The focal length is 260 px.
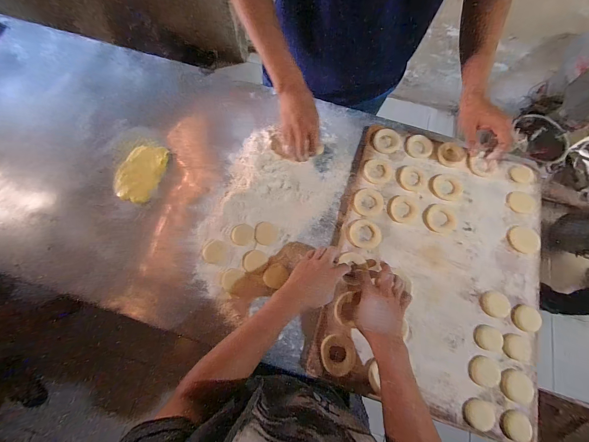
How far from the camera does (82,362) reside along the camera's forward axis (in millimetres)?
458

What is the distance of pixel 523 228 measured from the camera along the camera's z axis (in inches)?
22.64

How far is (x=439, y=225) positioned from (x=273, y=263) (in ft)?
1.24

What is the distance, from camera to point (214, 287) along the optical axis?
54.1cm

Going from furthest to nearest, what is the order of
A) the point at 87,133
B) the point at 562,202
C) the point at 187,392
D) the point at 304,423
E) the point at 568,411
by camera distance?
the point at 562,202, the point at 568,411, the point at 87,133, the point at 187,392, the point at 304,423

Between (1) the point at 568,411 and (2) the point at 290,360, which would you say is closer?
(2) the point at 290,360

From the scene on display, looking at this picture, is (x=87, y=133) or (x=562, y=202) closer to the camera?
(x=87, y=133)

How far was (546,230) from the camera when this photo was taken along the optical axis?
1.59m

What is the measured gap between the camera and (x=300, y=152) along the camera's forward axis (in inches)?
23.34

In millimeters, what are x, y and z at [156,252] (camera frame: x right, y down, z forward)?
(-310, 72, 582)

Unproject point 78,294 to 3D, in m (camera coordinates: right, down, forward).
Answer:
(-0.429, 0.146, 0.516)

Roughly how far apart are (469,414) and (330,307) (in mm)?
309

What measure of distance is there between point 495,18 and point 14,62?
3.878 ft

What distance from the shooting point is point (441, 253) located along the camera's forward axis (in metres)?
0.56

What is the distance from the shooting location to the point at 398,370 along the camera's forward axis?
0.41 meters

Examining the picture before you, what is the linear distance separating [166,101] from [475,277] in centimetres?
84.8

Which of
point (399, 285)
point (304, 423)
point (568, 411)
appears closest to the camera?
point (304, 423)

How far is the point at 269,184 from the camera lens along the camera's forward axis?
23.83 inches

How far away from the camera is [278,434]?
0.954ft

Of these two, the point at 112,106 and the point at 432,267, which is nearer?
the point at 432,267

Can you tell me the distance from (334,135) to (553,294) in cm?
186.9

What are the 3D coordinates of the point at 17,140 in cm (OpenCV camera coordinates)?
(-68.0, -19.7, 63.5)

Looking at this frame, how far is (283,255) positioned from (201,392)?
0.28 m
